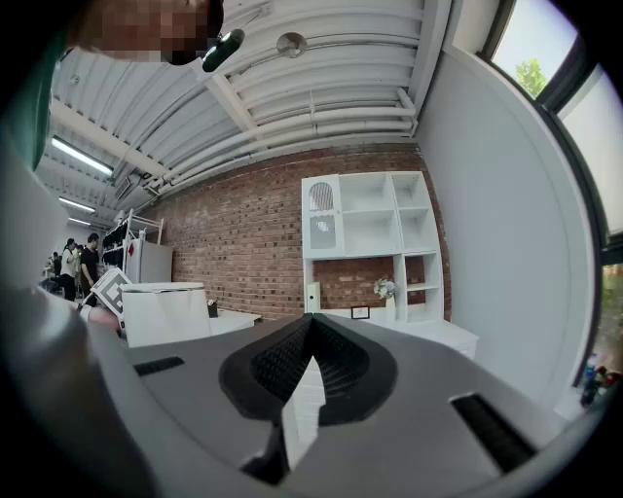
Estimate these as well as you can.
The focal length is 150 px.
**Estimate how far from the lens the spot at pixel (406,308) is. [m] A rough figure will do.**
That's 0.87 meters.

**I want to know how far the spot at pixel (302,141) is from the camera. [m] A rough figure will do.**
Depth: 1.49 meters.

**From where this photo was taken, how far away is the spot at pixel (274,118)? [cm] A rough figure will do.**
About 146 centimeters from the camera.

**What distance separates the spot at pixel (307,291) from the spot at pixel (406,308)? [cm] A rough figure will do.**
Somewhere around 71 centimeters.

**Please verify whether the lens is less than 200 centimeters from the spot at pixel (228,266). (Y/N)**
Y

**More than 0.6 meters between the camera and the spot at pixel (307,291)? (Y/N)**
Y

